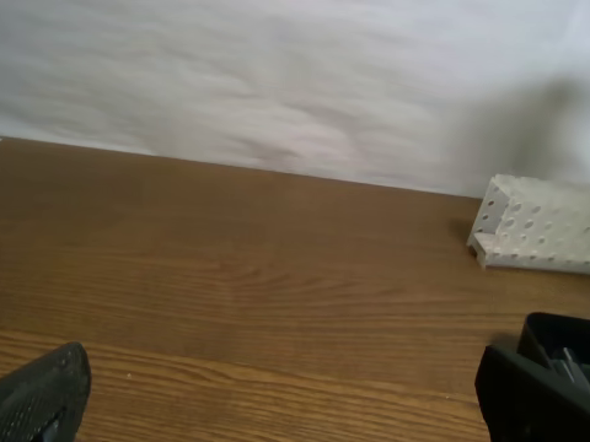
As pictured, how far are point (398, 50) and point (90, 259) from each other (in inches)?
18.37

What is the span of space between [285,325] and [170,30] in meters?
0.449

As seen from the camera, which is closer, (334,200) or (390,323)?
(390,323)

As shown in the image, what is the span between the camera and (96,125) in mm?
631

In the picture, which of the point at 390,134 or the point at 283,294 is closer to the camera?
the point at 283,294

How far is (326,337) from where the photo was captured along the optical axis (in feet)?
1.129

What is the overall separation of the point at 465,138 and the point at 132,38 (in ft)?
1.664

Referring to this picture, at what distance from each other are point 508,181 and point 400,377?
0.280 m

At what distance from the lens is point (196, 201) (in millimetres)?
529

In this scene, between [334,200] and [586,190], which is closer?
[586,190]

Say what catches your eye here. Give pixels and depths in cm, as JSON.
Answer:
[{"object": "rack", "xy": [566, 224], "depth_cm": 44.5}, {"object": "white wall", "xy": [266, 86], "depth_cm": 58.1}]

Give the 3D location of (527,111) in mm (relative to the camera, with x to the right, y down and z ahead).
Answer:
(329, -156, 573)

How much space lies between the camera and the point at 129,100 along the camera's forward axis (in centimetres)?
60.7

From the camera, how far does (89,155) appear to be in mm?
622

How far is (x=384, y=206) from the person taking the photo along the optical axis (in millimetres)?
576

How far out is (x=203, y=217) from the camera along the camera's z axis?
1.615ft

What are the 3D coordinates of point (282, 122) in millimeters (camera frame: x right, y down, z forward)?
(-20, -150, 606)

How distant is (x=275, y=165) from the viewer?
640 millimetres
